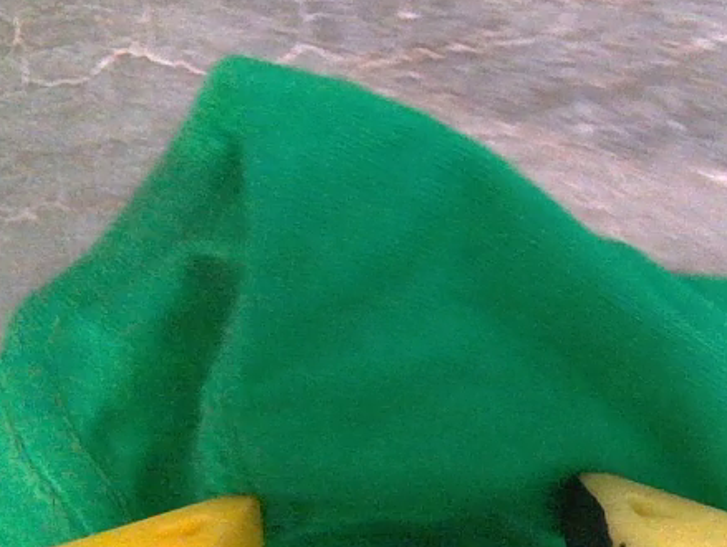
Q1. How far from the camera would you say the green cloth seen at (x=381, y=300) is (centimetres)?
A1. 8.9

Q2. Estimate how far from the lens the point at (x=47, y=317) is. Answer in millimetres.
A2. 104

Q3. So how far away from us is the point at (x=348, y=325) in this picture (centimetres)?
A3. 8.9

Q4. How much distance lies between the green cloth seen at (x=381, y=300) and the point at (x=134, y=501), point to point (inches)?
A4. 1.9

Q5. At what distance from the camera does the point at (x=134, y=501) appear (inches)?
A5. 3.9

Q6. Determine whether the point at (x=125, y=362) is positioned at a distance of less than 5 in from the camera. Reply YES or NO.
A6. YES

